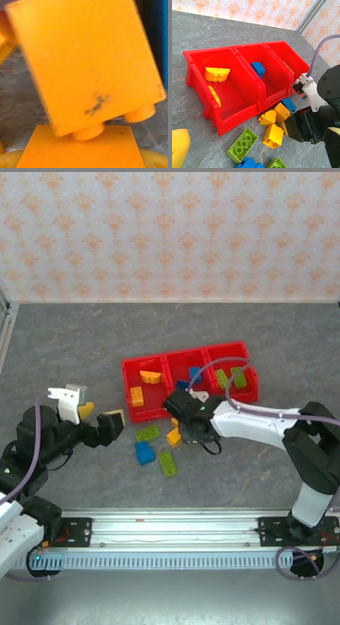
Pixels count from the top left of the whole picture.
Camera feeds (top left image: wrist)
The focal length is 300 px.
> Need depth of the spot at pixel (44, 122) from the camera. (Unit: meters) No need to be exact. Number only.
0.12
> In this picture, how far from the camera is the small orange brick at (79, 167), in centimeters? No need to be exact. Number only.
7
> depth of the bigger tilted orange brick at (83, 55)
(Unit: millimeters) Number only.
79
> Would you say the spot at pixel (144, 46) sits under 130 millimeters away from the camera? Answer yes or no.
Yes.
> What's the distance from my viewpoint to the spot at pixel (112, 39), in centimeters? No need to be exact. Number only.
8
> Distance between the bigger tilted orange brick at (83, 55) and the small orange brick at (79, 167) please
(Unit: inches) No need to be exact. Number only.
1
